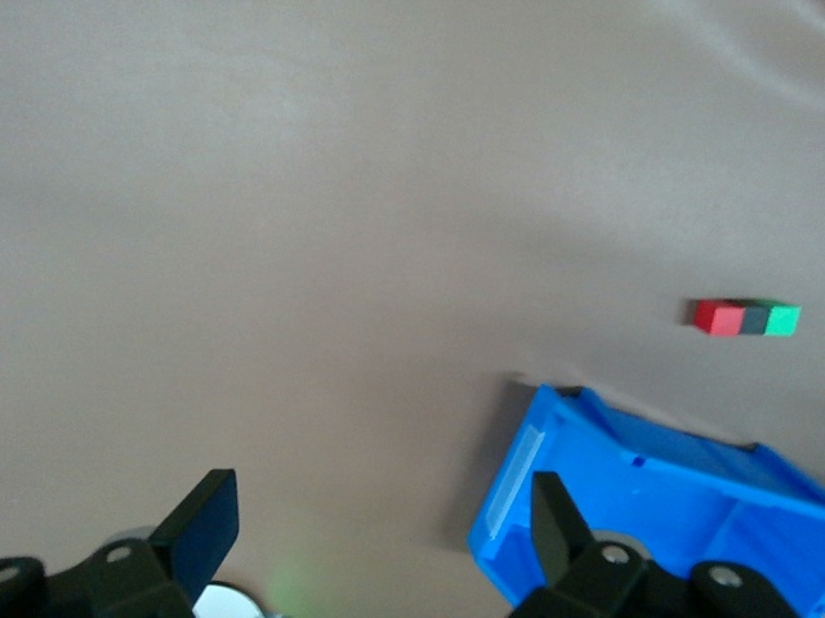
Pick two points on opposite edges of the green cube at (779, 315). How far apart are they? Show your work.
True size ≈ 3.9 cm
Edge pixels: (779, 301), (779, 335)
Size in pixels = 335 − 301 = 34 px
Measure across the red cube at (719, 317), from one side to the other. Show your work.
True size ≈ 4.0 cm
Edge pixels: (719, 300), (719, 335)
Size in pixels = 335 − 300 = 35 px
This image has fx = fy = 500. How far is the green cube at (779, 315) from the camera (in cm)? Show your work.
Depth = focal length × true size / size in pixels = 500 × 3.9 / 34 = 57.4 cm
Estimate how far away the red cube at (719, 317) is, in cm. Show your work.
Depth = focal length × true size / size in pixels = 500 × 4.0 / 35 = 57.1 cm
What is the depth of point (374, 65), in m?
0.503
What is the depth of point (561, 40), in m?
0.505
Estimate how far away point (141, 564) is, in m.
0.101
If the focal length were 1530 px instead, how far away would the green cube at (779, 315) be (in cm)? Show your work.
Depth = focal length × true size / size in pixels = 1530 × 3.9 / 34 = 175.5 cm
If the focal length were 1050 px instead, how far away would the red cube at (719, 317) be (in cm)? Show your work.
Depth = focal length × true size / size in pixels = 1050 × 4.0 / 35 = 120.0 cm
